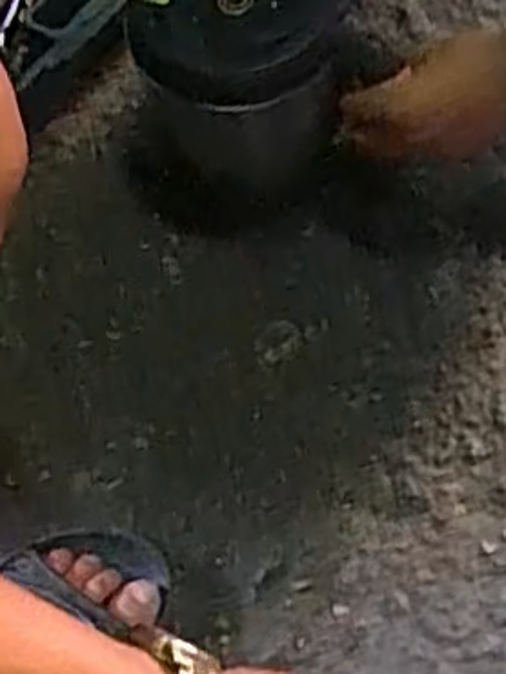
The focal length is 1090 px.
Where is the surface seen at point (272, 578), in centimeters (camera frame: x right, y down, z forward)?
(1.3, 16.8, 75.9)

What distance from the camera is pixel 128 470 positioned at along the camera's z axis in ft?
2.542

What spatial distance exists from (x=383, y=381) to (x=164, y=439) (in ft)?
0.574

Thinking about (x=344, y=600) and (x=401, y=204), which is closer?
(x=344, y=600)

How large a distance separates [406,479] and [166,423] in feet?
0.593

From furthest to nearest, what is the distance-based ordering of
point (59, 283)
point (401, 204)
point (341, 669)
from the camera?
point (401, 204) > point (59, 283) > point (341, 669)

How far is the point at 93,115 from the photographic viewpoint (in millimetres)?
926

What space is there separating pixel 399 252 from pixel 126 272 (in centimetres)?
22.7

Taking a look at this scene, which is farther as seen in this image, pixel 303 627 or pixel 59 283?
pixel 59 283

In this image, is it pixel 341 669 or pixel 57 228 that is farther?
pixel 57 228

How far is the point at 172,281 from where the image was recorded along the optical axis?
2.822 ft

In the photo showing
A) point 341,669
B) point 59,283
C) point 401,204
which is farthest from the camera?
point 401,204

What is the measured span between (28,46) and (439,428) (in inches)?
18.03

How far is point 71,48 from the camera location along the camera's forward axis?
0.891m

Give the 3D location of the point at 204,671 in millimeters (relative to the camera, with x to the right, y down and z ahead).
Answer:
(-21, 145, 472)

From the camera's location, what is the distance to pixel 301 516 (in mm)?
782

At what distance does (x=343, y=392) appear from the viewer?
829mm

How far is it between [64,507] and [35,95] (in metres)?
0.364

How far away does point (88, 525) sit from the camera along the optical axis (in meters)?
0.735

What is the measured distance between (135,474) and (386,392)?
7.99 inches

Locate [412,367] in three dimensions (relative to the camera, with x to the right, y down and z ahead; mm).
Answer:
(122, 23, 850)

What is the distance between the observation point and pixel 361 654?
744 millimetres

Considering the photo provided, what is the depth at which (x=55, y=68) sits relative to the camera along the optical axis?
0.900 meters
